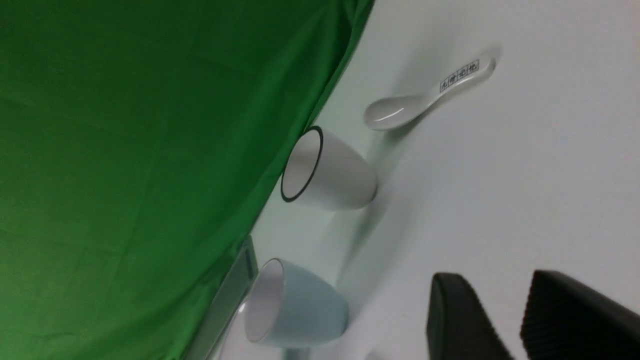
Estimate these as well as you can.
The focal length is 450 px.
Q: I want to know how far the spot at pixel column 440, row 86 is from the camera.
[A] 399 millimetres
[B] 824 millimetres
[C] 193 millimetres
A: [A] 399 millimetres
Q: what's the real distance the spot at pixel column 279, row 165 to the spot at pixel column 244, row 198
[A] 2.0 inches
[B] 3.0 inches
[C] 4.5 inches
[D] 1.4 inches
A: [B] 3.0 inches
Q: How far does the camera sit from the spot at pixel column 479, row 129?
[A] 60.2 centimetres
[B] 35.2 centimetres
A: [B] 35.2 centimetres
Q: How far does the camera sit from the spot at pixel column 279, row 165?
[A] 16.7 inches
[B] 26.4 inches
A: [B] 26.4 inches
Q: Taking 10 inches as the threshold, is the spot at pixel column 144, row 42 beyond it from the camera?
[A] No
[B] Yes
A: [B] Yes
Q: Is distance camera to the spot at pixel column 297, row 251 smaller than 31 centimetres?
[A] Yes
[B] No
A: [B] No
